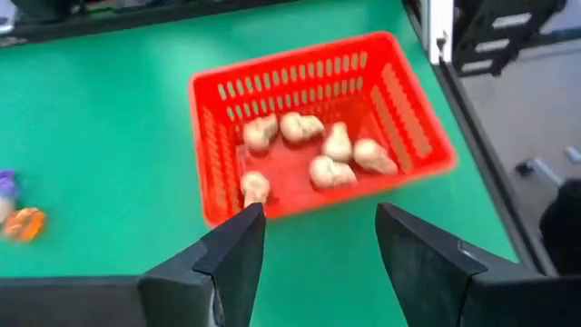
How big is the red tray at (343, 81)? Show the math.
Real span ≈ 15.1 cm
Edges: (197, 155), (426, 99)
Span in the image = √((426 - 197)² + (155 - 99)²) = 236 px
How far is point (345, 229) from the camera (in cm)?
21.6
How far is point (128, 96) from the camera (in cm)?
27.1
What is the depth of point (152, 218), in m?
0.23
